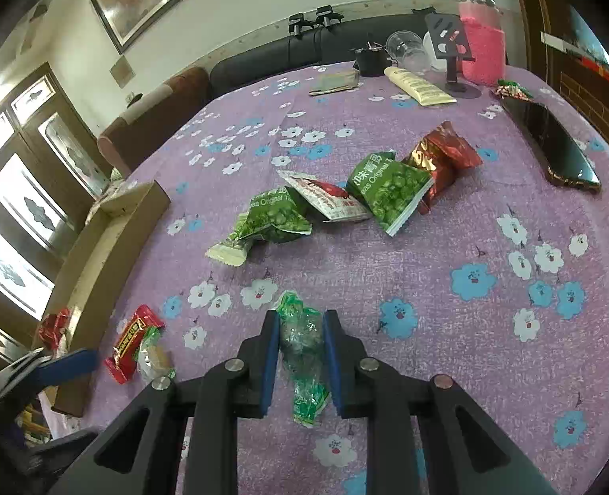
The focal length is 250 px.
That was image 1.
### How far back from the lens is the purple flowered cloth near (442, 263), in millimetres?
124 millimeters

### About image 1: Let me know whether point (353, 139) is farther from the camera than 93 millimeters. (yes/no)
yes

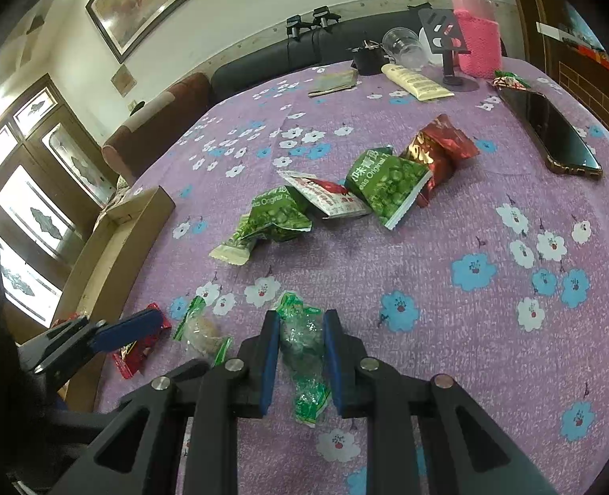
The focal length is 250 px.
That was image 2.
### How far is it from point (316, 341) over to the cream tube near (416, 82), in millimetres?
323 millimeters

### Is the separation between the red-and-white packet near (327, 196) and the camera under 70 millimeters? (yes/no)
no

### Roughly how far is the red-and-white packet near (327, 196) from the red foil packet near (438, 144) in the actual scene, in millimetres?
87 millimeters

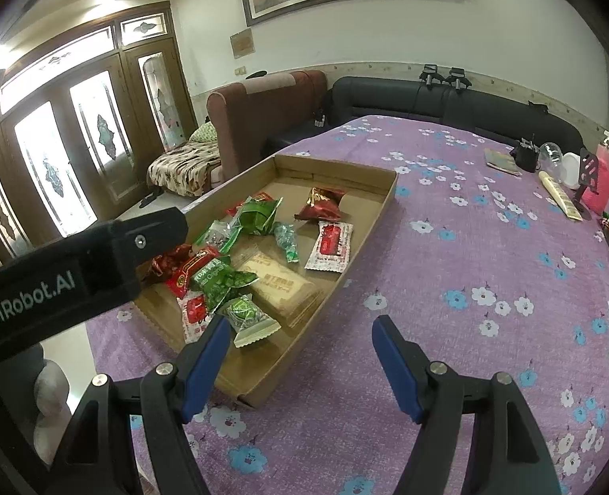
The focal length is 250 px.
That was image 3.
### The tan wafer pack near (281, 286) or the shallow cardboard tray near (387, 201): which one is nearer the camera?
the tan wafer pack

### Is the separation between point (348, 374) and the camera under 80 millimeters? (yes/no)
no

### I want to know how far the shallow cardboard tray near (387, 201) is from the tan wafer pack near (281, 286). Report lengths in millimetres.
142 millimeters

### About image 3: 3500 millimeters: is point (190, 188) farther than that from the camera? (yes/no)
no

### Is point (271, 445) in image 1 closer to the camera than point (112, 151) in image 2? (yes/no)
yes

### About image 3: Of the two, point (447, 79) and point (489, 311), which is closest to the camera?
point (489, 311)

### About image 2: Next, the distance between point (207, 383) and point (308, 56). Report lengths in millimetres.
1497 millimeters

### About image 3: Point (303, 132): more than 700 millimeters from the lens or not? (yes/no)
yes

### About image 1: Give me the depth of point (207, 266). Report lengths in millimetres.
185 millimeters

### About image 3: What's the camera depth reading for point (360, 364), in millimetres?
154 millimeters

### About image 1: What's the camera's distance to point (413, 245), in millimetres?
137 millimeters

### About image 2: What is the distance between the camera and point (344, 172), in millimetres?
199 millimeters

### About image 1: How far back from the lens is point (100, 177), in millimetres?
2285 millimeters

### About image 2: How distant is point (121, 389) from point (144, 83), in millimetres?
2554 millimeters

